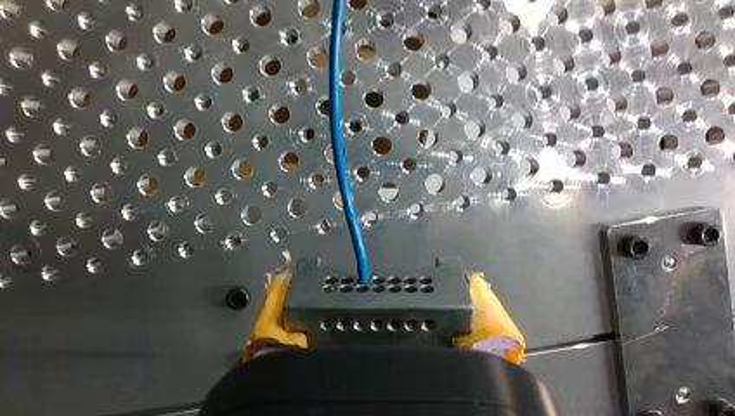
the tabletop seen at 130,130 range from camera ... 219 millimeters
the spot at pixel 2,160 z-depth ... 219 millimeters
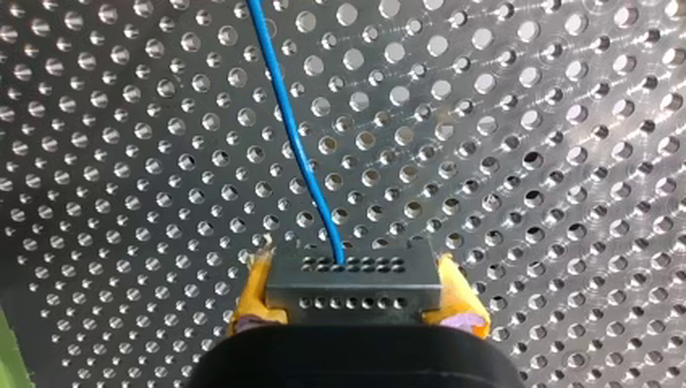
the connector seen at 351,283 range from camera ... 116 millimeters
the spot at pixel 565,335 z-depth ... 272 millimeters
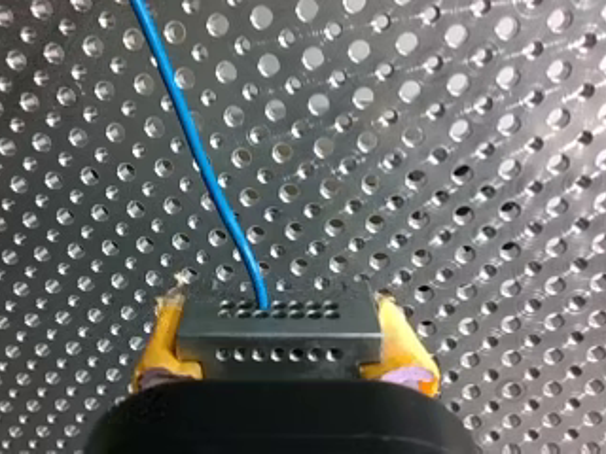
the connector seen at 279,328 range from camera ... 116 millimeters
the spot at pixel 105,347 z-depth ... 326 millimeters
